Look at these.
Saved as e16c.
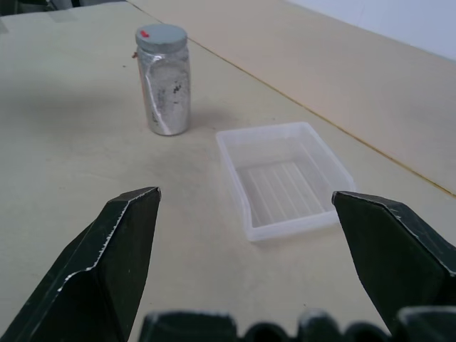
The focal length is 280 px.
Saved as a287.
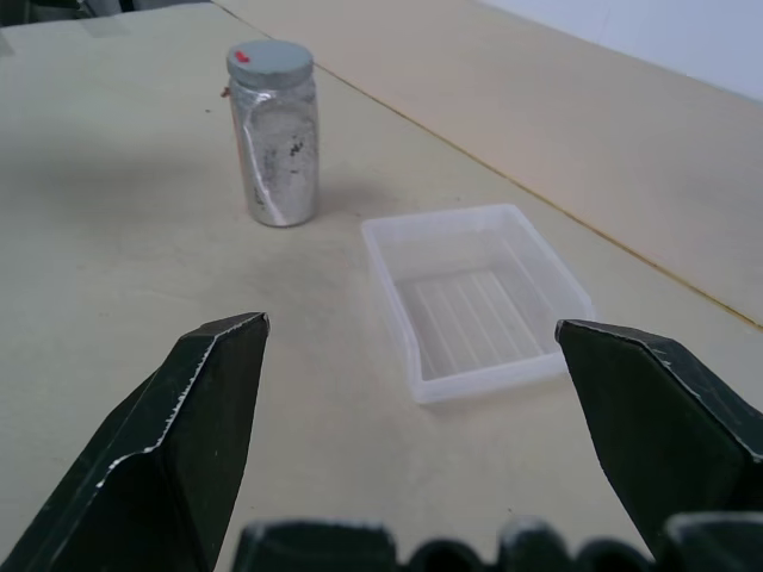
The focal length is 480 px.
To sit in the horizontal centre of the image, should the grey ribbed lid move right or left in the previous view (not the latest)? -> right
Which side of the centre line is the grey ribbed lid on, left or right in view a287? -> left
